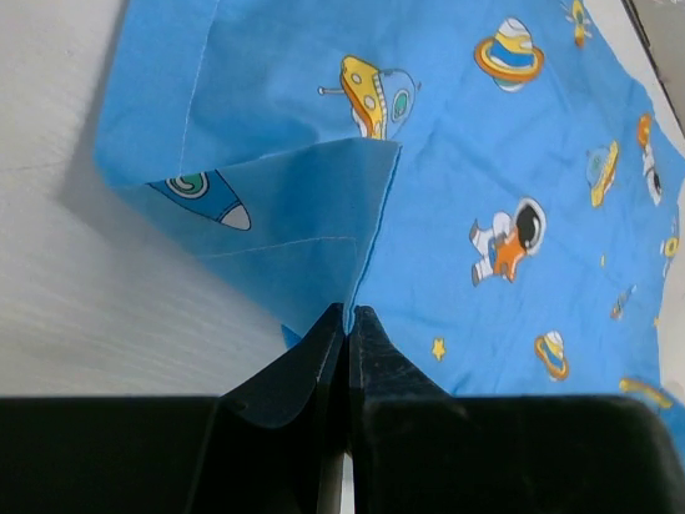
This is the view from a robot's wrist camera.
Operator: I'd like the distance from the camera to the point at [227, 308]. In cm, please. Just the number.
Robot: 19
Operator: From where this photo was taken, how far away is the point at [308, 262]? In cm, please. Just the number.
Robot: 17
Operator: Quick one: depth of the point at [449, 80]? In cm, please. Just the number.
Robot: 25
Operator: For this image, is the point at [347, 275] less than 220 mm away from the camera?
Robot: Yes.
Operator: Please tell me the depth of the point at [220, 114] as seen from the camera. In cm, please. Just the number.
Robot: 18
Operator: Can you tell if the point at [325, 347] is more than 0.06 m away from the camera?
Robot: Yes.
